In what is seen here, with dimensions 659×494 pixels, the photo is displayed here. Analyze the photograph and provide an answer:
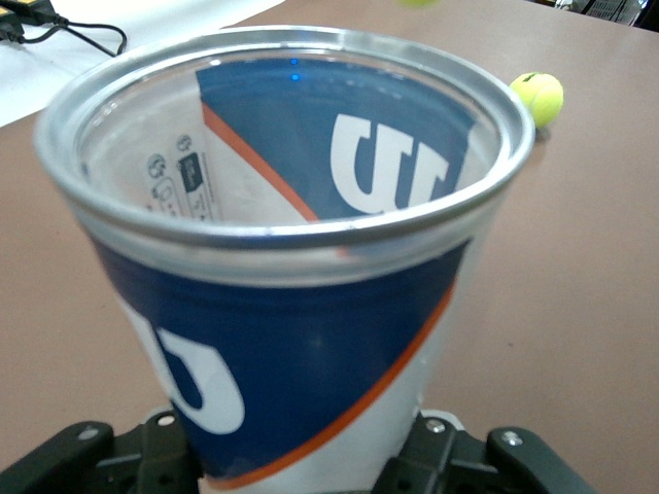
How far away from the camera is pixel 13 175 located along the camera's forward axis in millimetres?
388

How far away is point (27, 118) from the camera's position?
451 millimetres

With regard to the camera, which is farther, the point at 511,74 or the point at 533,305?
the point at 511,74

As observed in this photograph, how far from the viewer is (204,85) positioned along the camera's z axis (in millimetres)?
121

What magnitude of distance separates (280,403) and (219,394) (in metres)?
0.01

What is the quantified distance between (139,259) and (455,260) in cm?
5.6

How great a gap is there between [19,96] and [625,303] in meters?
0.69

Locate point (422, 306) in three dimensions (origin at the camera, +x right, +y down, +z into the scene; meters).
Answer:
(0.017, 0.011, 0.077)

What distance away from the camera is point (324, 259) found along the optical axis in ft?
0.21

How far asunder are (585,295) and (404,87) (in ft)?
1.01

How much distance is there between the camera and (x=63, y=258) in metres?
0.33

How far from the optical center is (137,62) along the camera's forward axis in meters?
0.11

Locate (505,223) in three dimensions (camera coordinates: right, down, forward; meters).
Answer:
(0.170, -0.027, 0.393)

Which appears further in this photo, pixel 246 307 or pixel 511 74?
pixel 511 74

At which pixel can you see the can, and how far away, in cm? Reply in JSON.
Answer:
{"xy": [299, 308], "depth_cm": 6.8}

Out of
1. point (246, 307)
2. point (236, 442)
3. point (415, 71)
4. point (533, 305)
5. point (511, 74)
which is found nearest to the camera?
point (246, 307)

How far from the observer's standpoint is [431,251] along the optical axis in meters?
0.07

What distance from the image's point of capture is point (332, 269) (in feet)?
0.21
